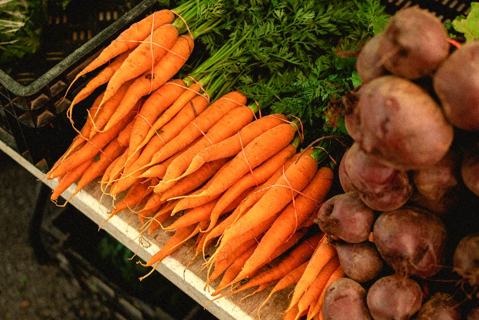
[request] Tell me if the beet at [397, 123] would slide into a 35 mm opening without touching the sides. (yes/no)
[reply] No
